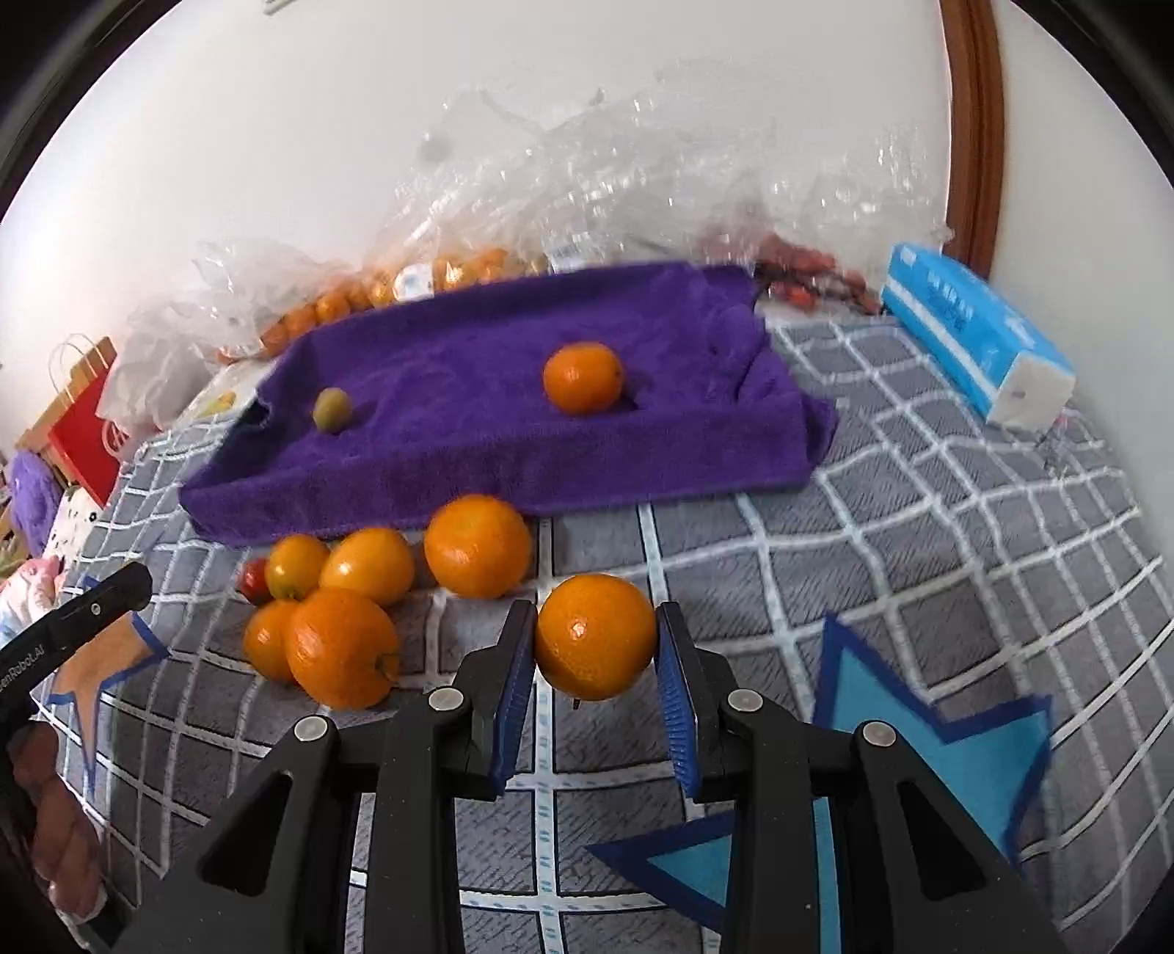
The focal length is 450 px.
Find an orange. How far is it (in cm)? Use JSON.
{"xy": [596, 635], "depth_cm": 9.9}
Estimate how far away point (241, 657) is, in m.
0.148
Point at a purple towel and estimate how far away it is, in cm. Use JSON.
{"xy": [514, 434], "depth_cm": 17.4}
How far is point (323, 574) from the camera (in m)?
0.155
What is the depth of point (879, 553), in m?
0.151
